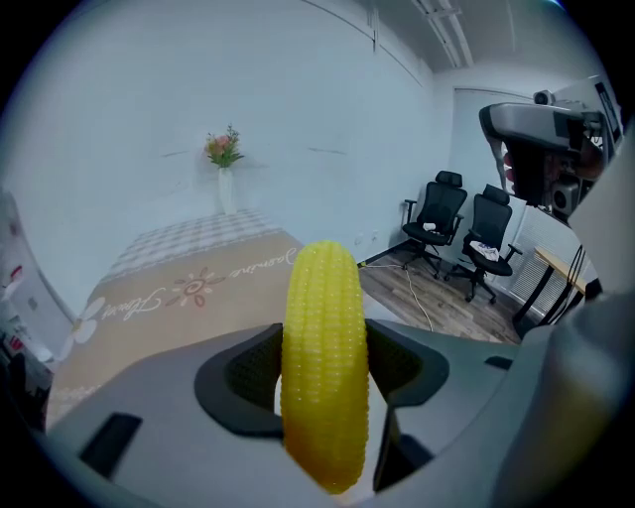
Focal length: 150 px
Compared to the surface at (x=344, y=228), how much farther from the lens is the surface at (x=441, y=216) in centimeters?

29.0

I'd like to know which is nearer the camera: the surface at (x=254, y=191) or the surface at (x=366, y=205).

surface at (x=254, y=191)

Camera distance of the surface at (x=394, y=126) in centimeters?

97.2

What is the depth value of the surface at (x=373, y=173) in centimeters?

107.4

Q: distance between the surface at (x=441, y=216) and the surface at (x=254, y=191) in centimeters?

191.1

How far do you reckon the surface at (x=415, y=147) is from the surface at (x=394, y=126) in centimeters?

45.2

